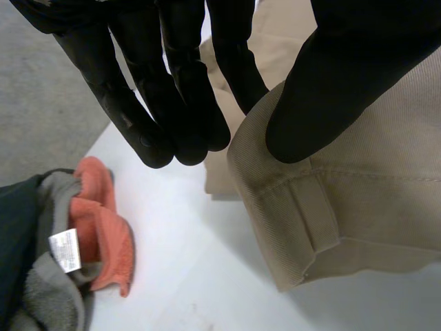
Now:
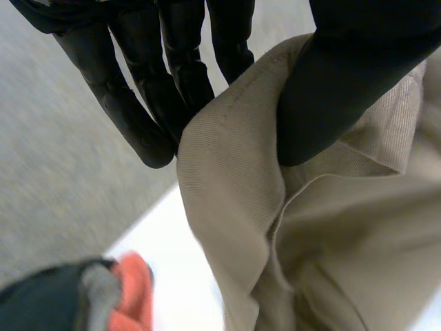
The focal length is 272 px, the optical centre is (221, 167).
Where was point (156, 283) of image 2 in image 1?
[116, 179]
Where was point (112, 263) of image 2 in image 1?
[72, 170]
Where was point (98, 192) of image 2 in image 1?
[47, 114]
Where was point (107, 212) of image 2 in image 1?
[63, 133]
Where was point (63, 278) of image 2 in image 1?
[24, 187]
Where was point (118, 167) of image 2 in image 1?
[63, 86]
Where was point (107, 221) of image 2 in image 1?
[65, 143]
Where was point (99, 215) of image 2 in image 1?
[55, 138]
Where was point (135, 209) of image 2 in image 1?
[92, 129]
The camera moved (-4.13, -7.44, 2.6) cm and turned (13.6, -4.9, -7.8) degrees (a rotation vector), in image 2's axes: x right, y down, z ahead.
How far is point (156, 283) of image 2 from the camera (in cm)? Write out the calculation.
Match in image 1: (116, 179)
Lens distortion: small
With the camera's turn undone = (116, 179) rotated by (-13.6, 4.9, 7.8) degrees = (134, 231)
Shift in y = 231 − 283 = -52 px
Pixels from centre = 231 − 167 = 64 px
Depth = (focal length × move down − pixels from centre × move ahead) / shift = (272 × (-7.44) − 64 × 2.6) / (-52) = (-2023.68 − 166.4) / (-52) = -2190.08 / (-52) = 42.1 cm
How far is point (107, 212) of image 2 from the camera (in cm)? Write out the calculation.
Match in image 1: (63, 133)
Lens distortion: small
With the camera's turn undone = (63, 133) rotated by (-13.6, 4.9, 7.8) degrees = (95, 179)
Shift in y = 179 − 212 = -33 px
Pixels from centre = 179 − 167 = 12 px
Depth = (focal length × move down − pixels from centre × move ahead) / shift = (272 × (-7.44) − 12 × 2.6) / (-33) = (-2023.68 − 31.2) / (-33) = -2054.88 / (-33) = 62.3 cm
